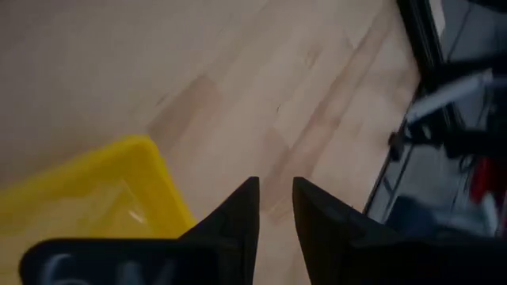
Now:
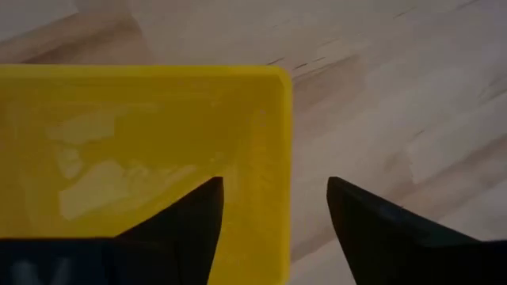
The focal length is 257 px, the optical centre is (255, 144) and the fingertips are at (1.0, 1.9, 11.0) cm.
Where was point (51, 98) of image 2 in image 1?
out of view
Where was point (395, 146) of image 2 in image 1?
[265, 127]
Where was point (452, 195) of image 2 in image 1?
[318, 142]
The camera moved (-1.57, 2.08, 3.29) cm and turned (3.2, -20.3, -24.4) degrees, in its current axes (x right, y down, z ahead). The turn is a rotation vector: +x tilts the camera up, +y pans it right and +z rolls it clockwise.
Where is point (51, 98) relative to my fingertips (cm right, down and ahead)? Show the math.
Same point in image 1: out of view, so can't triangulate
Estimated depth: about 15.0 cm
Right of the camera = (x - centre x) * depth / focal length = (51 - 255) * 15.0 / 257 = -11.9 cm
Down from the camera = (y - centre y) * depth / focal length = (98 - 144) * 15.0 / 257 = -2.7 cm
From the fingertips = (right, down, depth) - fingertips = (-11.9, -2.7, 15.0) - (1.0, 1.9, 11.0) = (-12.9, -4.6, 4.0) cm
Between the fingers? no
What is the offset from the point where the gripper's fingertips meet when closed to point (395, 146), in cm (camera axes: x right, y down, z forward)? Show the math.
Same point in image 1: (265, 127)
Lens distortion: small
With the camera's turn undone = (265, 127) rotated by (-3.2, 20.3, 24.4) degrees = (362, 167)
Disparity in x = 362 - 395 = -33 px
Pixels from centre = 362 - 255 = 107 px
Depth = (focal length * move right - pixels from centre * move ahead) / disparity = (257 * (-1.57) - 107 * 3.29) / (-33) = (-403.49 - 352.03) / (-33) = -755.52 / (-33) = 22.9 cm
Right of the camera = (x - centre x) * depth / focal length = (395 - 255) * 22.9 / 257 = 12.5 cm
Down from the camera = (y - centre y) * depth / focal length = (146 - 144) * 22.9 / 257 = 0.2 cm
From the fingertips = (right, down, depth) - fingertips = (12.5, 0.2, 22.9) - (1.0, 1.9, 11.0) = (11.5, -1.7, 11.9) cm
Between the fingers? no
